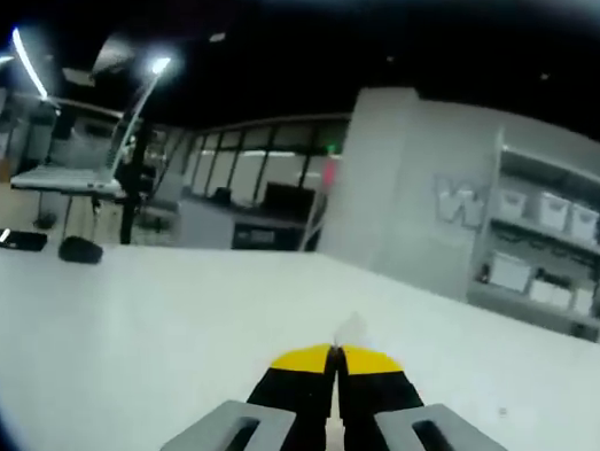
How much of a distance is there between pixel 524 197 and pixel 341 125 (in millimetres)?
2841

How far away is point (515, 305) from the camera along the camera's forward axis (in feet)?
4.695

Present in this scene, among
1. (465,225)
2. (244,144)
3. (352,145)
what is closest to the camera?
(465,225)

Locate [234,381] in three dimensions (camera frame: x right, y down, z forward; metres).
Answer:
(-0.068, 0.150, 0.196)

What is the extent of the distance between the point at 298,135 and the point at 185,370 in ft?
13.645

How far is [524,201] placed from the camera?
1.418 m

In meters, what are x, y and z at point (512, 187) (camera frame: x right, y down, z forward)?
(2.149, -0.418, 1.765)

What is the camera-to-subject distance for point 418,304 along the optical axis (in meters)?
0.581

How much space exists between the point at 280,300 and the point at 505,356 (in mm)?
475

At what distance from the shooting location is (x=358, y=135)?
2.781m

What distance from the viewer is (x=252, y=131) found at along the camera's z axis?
4.556 meters

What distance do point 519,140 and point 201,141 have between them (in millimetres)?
5945

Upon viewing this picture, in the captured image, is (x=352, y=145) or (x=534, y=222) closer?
(x=534, y=222)

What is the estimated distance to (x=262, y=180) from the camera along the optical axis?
4.320 m

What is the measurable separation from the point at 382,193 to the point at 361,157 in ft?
1.679

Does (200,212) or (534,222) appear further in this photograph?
(200,212)

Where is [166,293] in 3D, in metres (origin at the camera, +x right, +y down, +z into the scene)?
(-0.213, 0.104, 0.334)

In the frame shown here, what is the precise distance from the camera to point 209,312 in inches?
12.64

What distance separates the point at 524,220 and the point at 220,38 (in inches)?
84.56

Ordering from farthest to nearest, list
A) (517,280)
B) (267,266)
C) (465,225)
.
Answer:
(465,225), (517,280), (267,266)

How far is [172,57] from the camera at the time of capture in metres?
0.370

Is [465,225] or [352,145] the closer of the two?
[465,225]

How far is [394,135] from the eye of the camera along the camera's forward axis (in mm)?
2531
